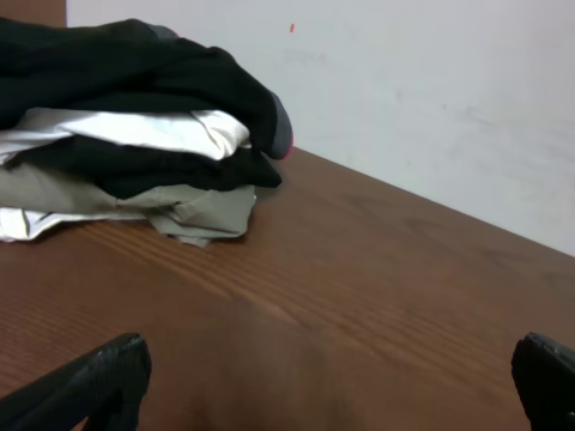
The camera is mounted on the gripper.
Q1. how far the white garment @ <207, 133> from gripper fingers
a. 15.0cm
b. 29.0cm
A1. b

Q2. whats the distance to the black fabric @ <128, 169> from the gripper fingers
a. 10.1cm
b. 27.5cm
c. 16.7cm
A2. b

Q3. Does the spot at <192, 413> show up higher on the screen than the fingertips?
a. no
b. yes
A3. a

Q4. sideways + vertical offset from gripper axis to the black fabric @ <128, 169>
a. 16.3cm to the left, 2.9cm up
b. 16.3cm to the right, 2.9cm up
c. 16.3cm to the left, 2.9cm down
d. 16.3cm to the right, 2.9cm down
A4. c

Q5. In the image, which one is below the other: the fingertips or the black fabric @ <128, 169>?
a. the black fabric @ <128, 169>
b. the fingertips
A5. b

